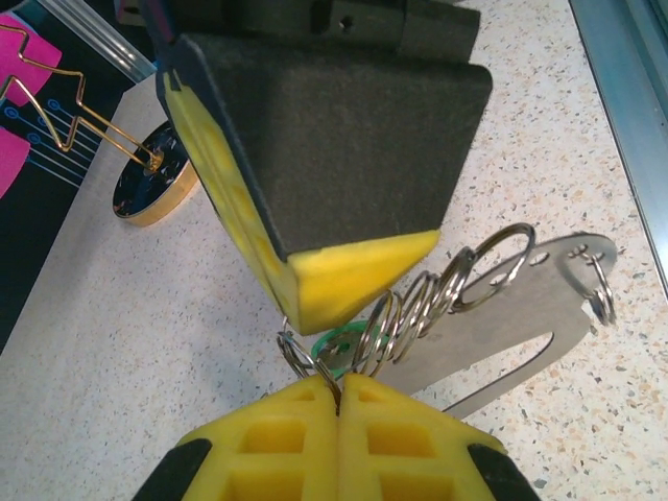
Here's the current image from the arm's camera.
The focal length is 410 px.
In camera coordinates, the point at (407,94) has a depth of 2.8 inches.
As far as I can tell, the point at (161,145) is 20.1 inches from the camera.
Depth comparison of the point at (645,54) and the point at (500,387): the farther is the point at (645,54).
The point at (27,297) sits 22.6 inches from the camera.
Measured from the camera, the point at (334,80) is 2.5 inches away.
